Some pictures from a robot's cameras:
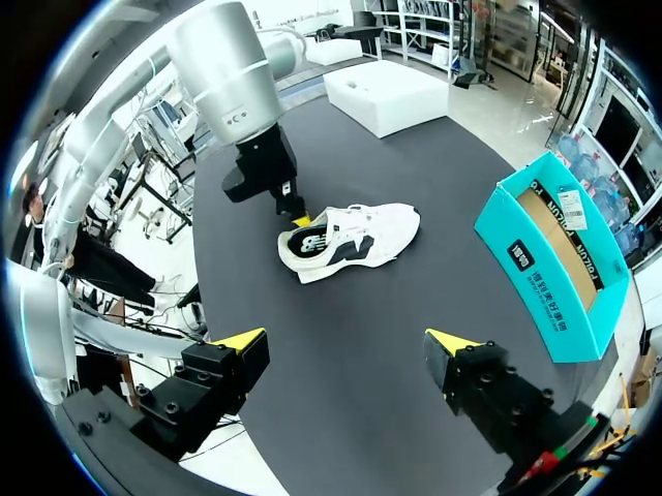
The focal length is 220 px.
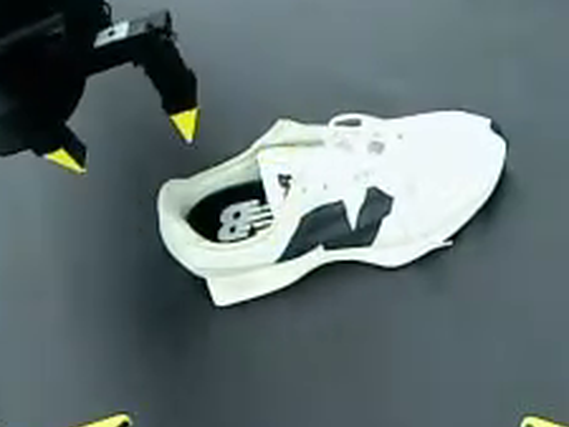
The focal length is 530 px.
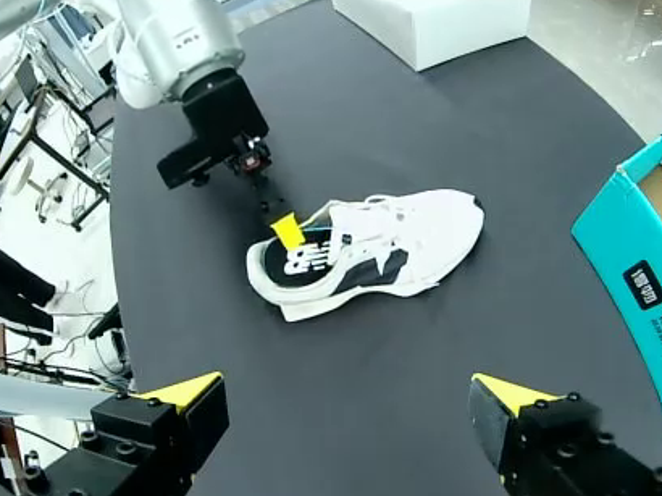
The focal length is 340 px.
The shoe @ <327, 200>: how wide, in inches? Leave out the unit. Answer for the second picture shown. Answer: 4.4
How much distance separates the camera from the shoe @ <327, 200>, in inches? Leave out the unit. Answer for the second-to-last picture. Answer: 15.2
